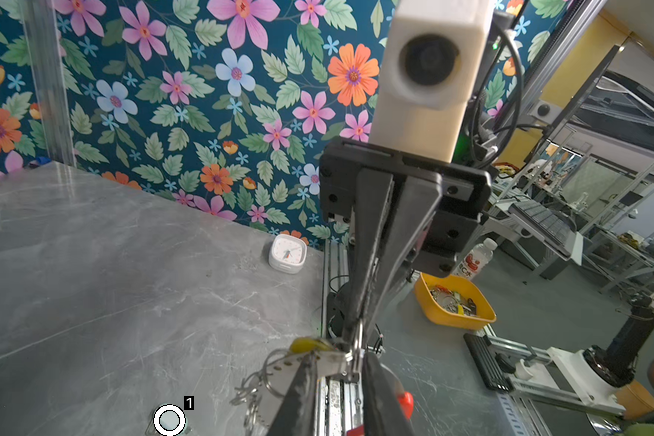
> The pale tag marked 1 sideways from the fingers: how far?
The lateral offset of the pale tag marked 1 from the gripper fingertips is 23.5 centimeters left.
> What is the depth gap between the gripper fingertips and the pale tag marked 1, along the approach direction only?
The remaining forward travel before the fingers are even with the pale tag marked 1 is 13.5 centimeters.
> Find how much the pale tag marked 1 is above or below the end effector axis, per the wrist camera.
For the arm to point straight at the pale tag marked 1, its up/down shift in the gripper's own frame is 29.1 centimeters down.
